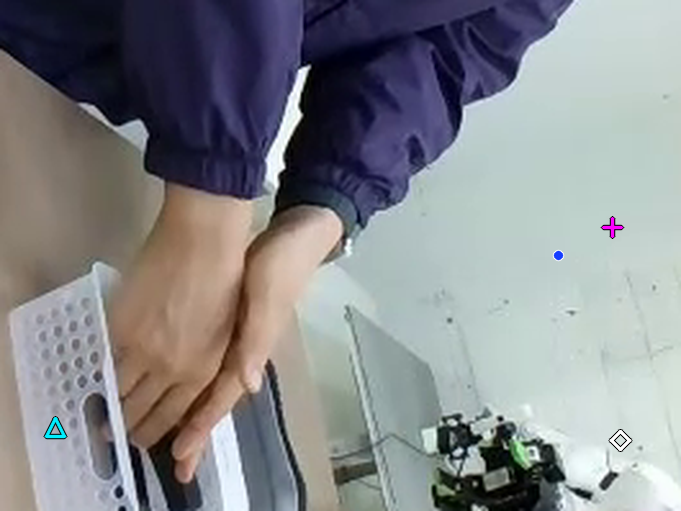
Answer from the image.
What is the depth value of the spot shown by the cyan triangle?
0.5 metres.
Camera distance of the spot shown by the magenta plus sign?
3.6 metres.
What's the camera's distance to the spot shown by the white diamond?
3.4 metres.
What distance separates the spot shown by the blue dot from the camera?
3.6 metres.
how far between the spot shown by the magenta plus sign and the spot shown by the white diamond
0.8 metres.
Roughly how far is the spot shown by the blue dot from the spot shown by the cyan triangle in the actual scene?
3.2 metres.
